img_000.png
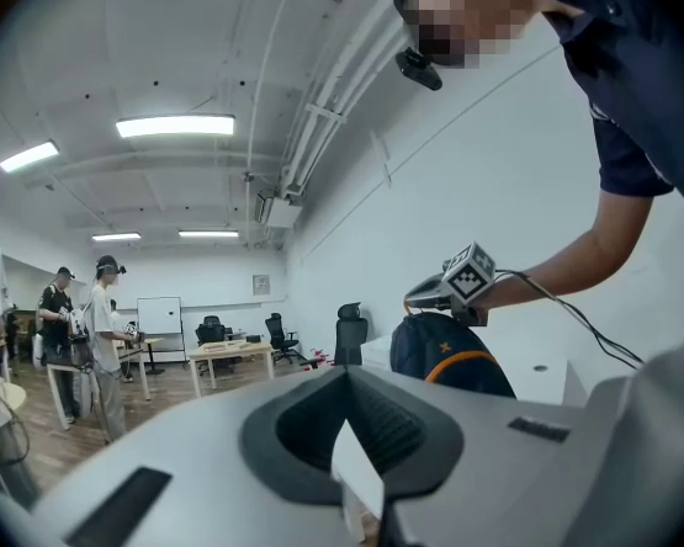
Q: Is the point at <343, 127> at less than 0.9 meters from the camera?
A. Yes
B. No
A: B.
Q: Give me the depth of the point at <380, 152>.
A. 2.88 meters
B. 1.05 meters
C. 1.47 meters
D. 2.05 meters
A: C.
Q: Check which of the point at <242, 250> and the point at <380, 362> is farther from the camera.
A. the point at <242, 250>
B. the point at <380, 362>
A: A.
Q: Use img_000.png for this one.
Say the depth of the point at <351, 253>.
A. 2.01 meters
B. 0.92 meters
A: A.
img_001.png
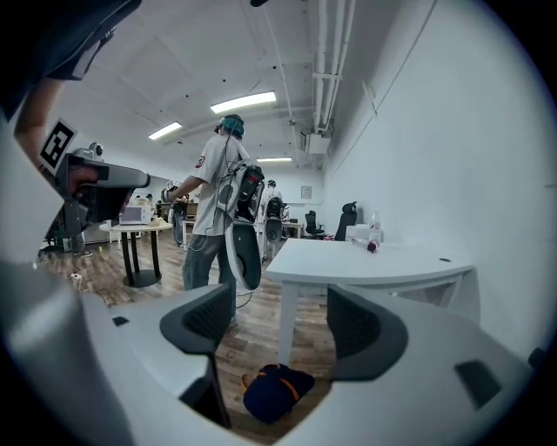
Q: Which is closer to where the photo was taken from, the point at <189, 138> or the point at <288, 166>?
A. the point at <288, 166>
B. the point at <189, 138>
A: B.
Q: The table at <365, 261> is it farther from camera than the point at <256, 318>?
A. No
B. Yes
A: A.
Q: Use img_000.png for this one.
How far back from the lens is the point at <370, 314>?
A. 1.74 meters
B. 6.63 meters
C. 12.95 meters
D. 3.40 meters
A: A.
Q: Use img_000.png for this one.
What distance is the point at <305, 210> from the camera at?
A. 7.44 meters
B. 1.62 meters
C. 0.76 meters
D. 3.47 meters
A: D.
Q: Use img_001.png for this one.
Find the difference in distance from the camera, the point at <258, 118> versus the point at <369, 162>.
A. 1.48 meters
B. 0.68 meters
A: A.
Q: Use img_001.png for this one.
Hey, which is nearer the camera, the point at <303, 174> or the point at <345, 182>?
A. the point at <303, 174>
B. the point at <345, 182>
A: B.
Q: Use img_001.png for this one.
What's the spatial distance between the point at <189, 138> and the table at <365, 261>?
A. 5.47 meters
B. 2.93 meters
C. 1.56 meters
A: A.
